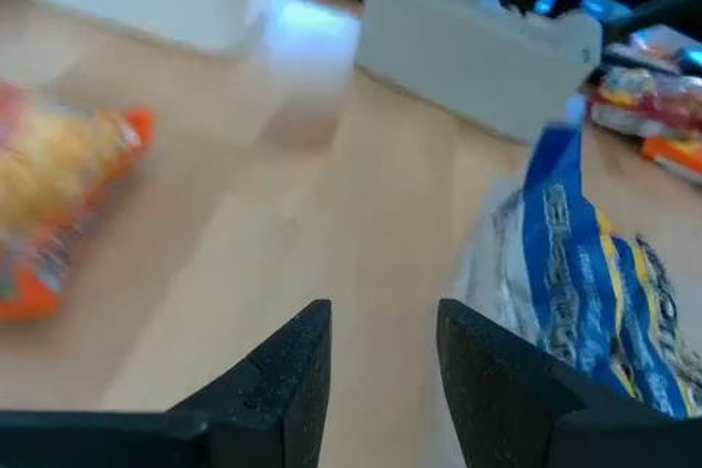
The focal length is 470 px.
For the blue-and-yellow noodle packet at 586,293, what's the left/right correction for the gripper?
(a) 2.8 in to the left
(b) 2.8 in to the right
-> (b) 2.8 in to the right
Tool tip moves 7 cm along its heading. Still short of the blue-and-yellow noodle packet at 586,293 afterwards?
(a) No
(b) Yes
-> (a) No
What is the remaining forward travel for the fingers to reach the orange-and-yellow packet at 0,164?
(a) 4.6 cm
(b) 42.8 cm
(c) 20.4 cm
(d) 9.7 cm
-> (d) 9.7 cm
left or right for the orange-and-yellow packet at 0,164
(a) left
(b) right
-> (a) left
